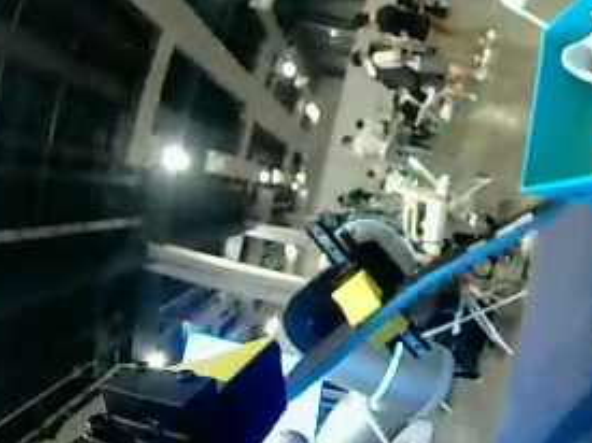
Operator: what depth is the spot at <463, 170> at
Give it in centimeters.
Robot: 481.6 cm
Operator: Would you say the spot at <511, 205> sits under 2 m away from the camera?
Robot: no
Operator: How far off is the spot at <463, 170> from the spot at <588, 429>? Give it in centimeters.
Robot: 461.0 cm
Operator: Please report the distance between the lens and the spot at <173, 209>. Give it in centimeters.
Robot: 736.3 cm
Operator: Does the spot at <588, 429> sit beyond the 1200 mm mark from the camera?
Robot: no
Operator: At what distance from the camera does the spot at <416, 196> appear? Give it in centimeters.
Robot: 325.2 cm
